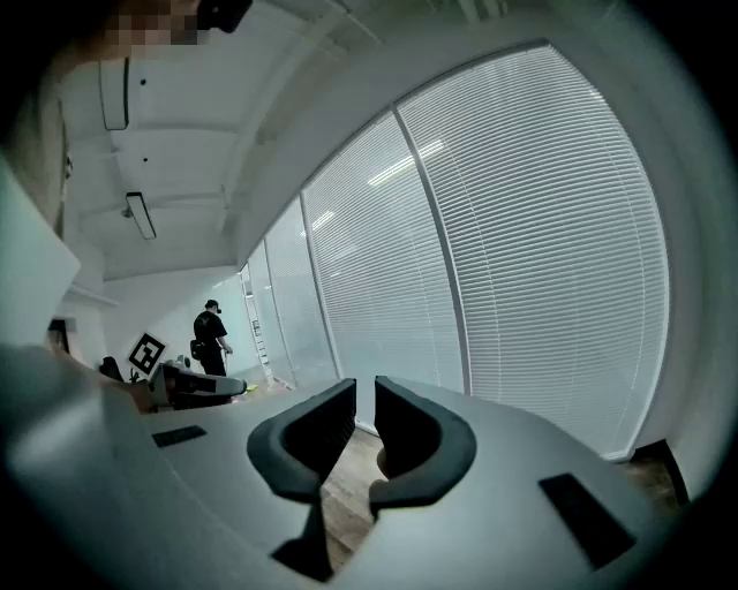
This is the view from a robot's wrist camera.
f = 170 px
- What distance separates point (345, 433) from the camera? I need it in feet.
- 0.3 ft
- which one closer to camera, point (265, 266) or point (382, 330)?
- point (382, 330)
- Depth reading at point (362, 392)? I need it in feet.
- 4.6 ft
- Which is nearer in depth, point (363, 357) or point (394, 160)?
- point (394, 160)
- Estimate depth: point (276, 266). I need it in feet.
- 7.0 ft
- How far would I have to move to get from point (345, 433) to point (276, 266) in a straight line? I need it in feet.
- 7.9 ft
